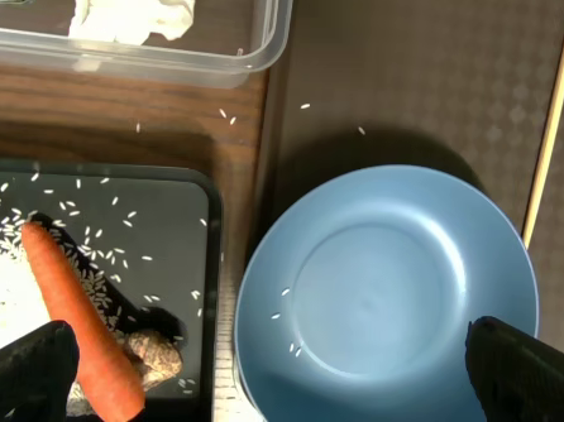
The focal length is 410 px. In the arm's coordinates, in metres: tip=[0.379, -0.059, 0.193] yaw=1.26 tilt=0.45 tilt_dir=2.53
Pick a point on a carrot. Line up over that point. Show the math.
Carrot: at (110, 383)
Where the gripper would land: (230, 234)
Gap right in the picture ~ -0.072 m
Gap up in the picture ~ -0.083 m
Picture right, in the arm's axes = (cos(yaw), sin(yaw)) = (cos(1.26), sin(1.26)) = (0.306, 0.952)
Picture up, in the arm's axes = (-sin(yaw), cos(yaw)) = (-0.952, 0.306)
Move = gap right * picture right + gap up * picture up = -0.072 * (0.306, 0.952) + (-0.083) * (-0.952, 0.306) = (0.057, -0.094) m
New position = tip + move = (0.379, -0.059) + (0.057, -0.094) = (0.436, -0.153) m
Length of the move = sqrt(0.057**2 + (-0.094)**2) = 0.110 m
Lined up before the move (within 0.02 m)? 0.110 >= 0.02, so no
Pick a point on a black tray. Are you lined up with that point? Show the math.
Black tray: at (172, 195)
Where the gripper would land: (230, 234)
Gap right in the picture ~ -0.040 m
Gap up in the picture ~ 0.028 m
Picture right, in the arm's axes = (cos(yaw), sin(yaw)) = (cos(1.26), sin(1.26)) = (0.306, 0.952)
Picture up, in the arm's axes = (-sin(yaw), cos(yaw)) = (-0.952, 0.306)
Move = gap right * picture right + gap up * picture up = -0.040 * (0.306, 0.952) + 0.028 * (-0.952, 0.306) = (-0.039, -0.030) m
New position = tip + move = (0.379, -0.059) + (-0.039, -0.030) = (0.340, -0.089) m
Length of the move = sqrt((-0.039)**2 + (-0.030)**2) = 0.049 m
Lined up (within 0.02 m)? 0.049 >= 0.02, so no
